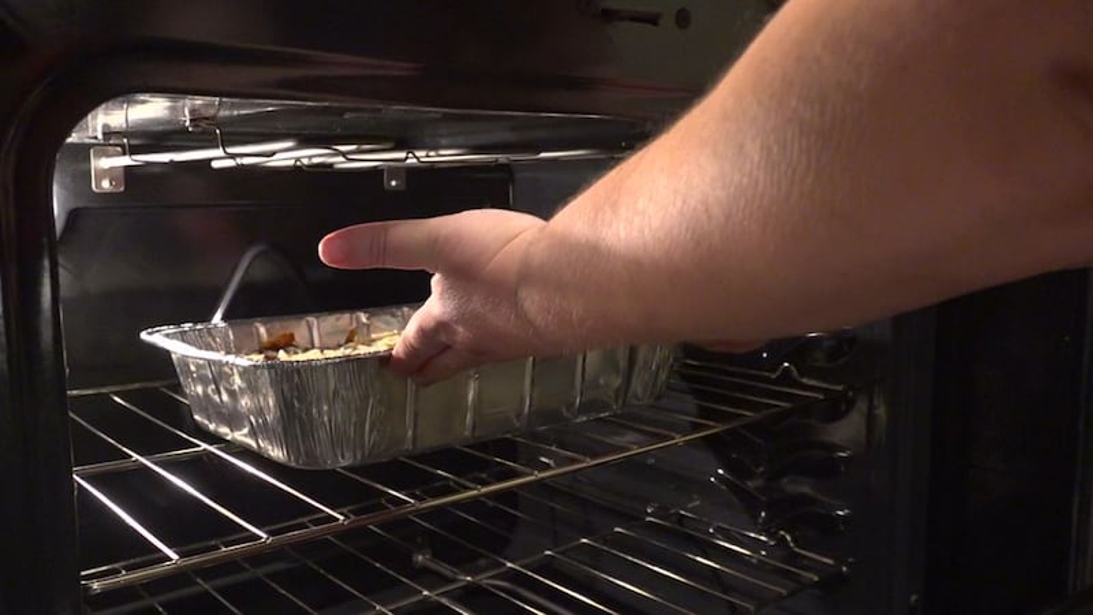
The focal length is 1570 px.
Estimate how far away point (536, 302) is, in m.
0.82
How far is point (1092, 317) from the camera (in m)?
1.08
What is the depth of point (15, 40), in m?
0.72
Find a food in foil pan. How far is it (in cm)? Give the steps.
Location: (370, 401)
Opposite edges: (182, 384), (661, 392)
Size in pixels = sqrt((661 - 182)**2 + (392 - 384)**2) = 479 px
Physical size ~ 31.0 cm
Distance from the camera = focal length * physical size / size in pixels = 1570 * 31.0 / 479 = 101.6 cm
